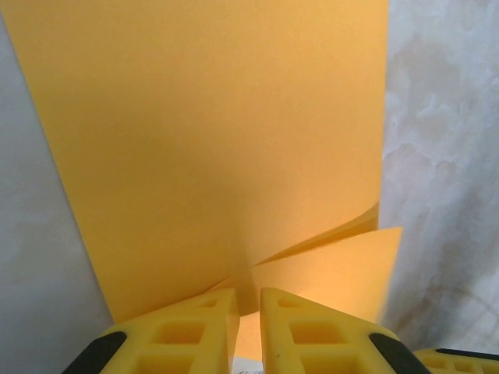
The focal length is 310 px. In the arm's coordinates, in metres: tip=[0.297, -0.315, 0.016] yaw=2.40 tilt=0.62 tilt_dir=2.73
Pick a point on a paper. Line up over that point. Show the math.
Paper: at (214, 126)
Spot straight below the gripper: (243, 298)
Gap right in the image ≈ -0.009 m
Gap up in the image ≈ 0.053 m
Image right, in the arm's axes = (cos(yaw), sin(yaw)) = (cos(2.40), sin(2.40)) = (-0.737, 0.675)
Image up, in the arm's axes = (-sin(yaw), cos(yaw)) = (-0.675, -0.737)
Move = gap right × image right + gap up × image up = -0.009 × (-0.737, 0.675) + 0.053 × (-0.675, -0.737) = (-0.029, -0.045) m
Goal = tip + move = (0.297, -0.315) + (-0.029, -0.045) = (0.268, -0.360) m
Length of the move = √((-0.029)² + (-0.045)²) = 0.054 m
Lined up already (within 0.02 m)? 0.054 ≥ 0.02, so no
